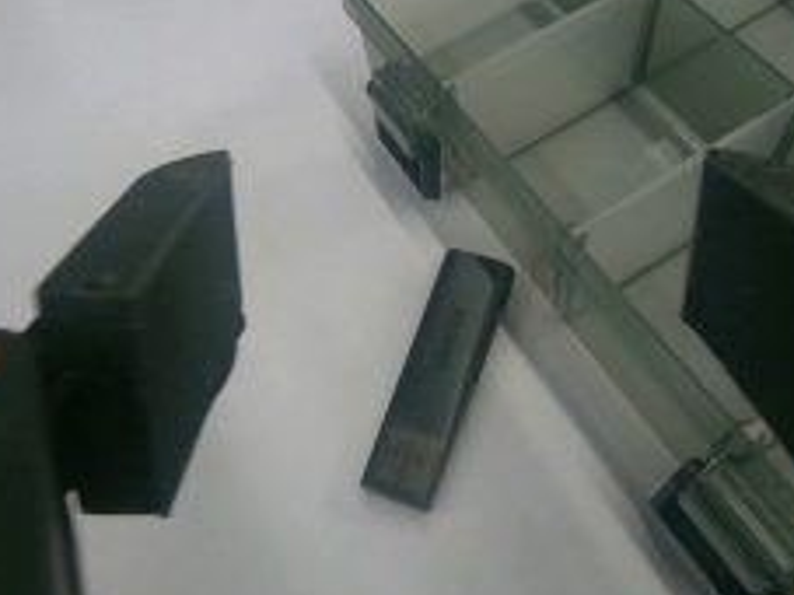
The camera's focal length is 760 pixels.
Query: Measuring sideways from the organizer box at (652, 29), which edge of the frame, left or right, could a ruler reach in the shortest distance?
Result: right
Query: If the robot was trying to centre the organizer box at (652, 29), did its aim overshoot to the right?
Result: no
